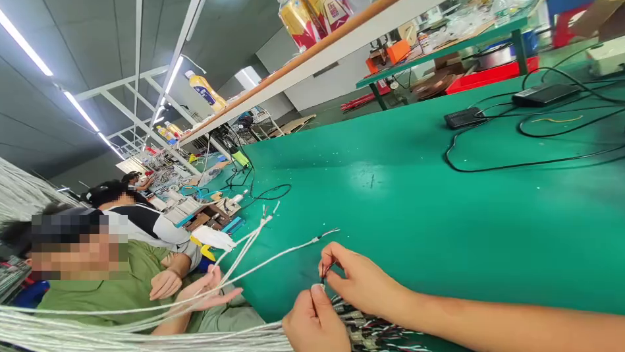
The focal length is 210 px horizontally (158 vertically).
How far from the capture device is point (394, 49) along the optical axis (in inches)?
84.05

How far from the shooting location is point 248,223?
70.2 cm

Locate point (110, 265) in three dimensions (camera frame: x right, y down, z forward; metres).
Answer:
(-0.635, 0.381, 0.549)

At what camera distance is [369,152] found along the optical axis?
80.1 centimetres

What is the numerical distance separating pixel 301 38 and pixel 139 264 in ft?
3.386

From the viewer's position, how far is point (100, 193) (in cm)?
95.3

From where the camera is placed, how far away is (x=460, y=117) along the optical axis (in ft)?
2.274

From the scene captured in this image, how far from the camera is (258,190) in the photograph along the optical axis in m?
0.921

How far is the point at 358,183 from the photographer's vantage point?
0.652 metres

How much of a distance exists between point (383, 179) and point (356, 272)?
0.395m

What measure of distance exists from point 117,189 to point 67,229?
0.680 m

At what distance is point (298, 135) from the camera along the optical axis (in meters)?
1.407

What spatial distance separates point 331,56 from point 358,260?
40.9 cm

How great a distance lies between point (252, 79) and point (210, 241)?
610mm

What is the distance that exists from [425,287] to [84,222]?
1033 mm

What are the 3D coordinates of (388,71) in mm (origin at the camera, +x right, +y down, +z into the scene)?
(715, -1365, 2229)

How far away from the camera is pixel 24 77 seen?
1497 millimetres

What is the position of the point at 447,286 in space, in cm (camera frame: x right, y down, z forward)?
(36.7, 41.4, 72.3)
